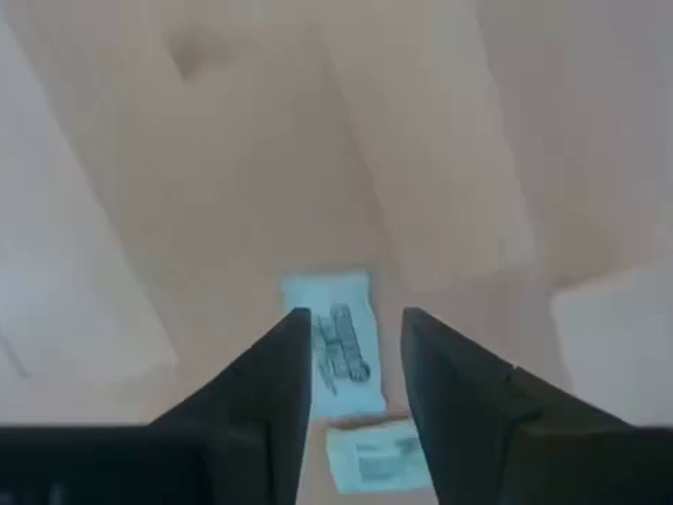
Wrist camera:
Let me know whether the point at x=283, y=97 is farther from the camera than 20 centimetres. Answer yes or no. no
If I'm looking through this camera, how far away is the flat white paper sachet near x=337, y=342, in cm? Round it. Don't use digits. eighteen centimetres
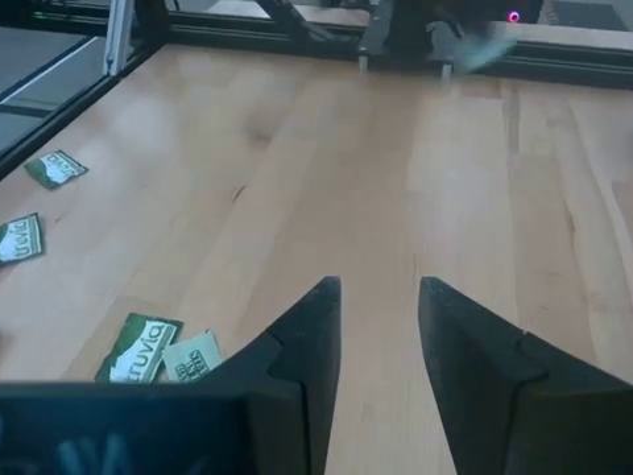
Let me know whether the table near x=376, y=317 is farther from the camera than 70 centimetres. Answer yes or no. no
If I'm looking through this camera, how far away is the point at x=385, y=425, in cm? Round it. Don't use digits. twenty-five centimetres
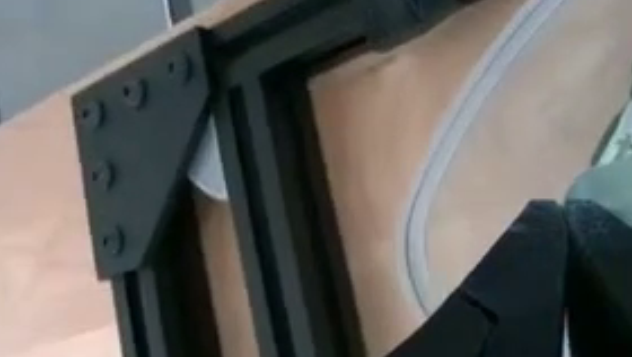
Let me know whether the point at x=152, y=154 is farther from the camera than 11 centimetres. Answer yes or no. yes
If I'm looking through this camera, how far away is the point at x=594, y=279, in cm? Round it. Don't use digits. eight centimetres
